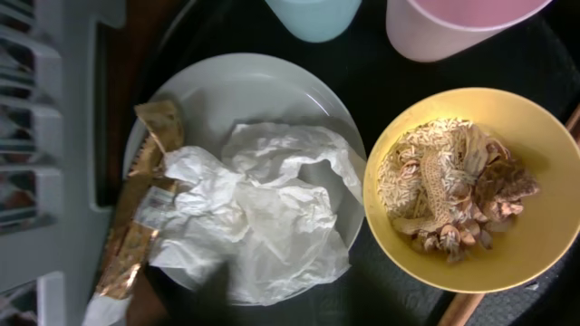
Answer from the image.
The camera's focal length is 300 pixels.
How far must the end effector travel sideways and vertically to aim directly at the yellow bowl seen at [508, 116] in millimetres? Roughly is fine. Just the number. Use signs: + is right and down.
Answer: (131, -24)
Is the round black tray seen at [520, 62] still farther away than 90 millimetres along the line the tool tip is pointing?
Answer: yes
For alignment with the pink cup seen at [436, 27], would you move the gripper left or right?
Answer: right
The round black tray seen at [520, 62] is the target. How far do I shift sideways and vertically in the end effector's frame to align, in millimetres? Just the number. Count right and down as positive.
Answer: (161, -50)
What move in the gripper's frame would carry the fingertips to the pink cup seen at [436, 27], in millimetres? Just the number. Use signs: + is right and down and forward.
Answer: (72, -72, 84)
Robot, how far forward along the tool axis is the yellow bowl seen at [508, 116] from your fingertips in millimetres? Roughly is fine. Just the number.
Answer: 98
